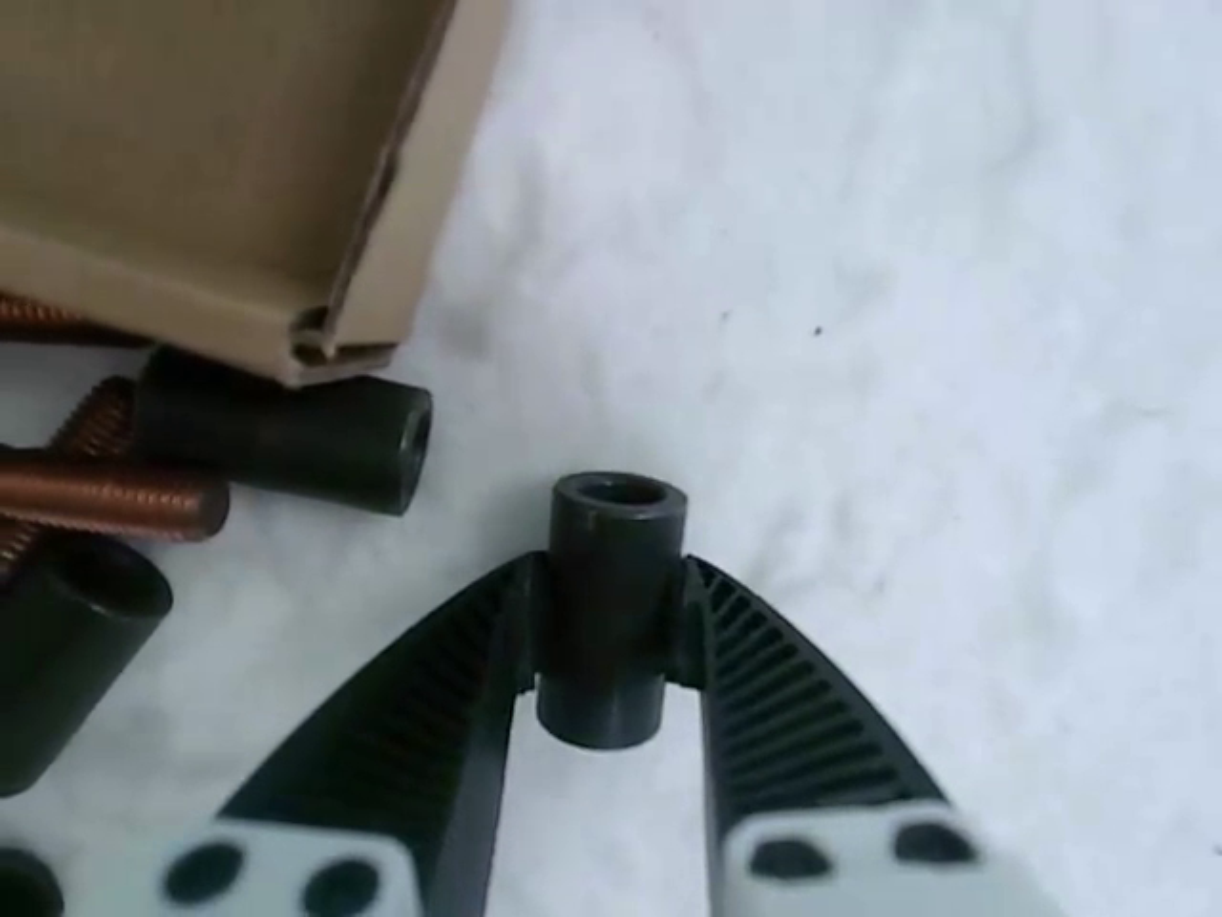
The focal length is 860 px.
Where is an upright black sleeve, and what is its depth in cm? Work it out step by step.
Location: (615, 537)
Opposite edges: (601, 750), (621, 471)
Apparent size = sqrt((621 - 601)**2 + (750 - 471)**2) = 280 px
Actual size ~ 3.8 cm
Depth = focal length * actual size / apparent size = 860 * 3.8 / 280 = 11.7 cm
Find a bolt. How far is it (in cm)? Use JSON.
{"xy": [115, 493], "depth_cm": 10.7}
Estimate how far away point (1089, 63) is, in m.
0.123
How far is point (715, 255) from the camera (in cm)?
12.5
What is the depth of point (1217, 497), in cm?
13.3
